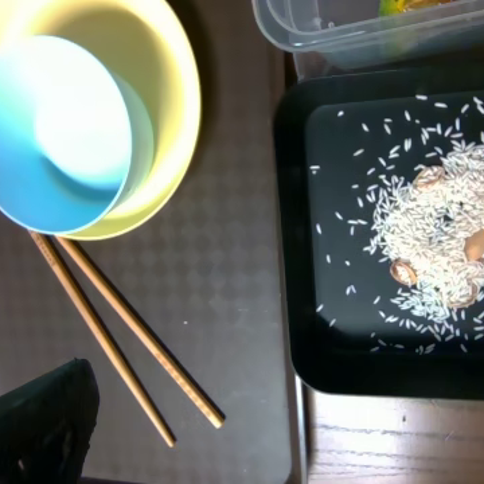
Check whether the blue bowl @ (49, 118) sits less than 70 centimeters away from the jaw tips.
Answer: yes
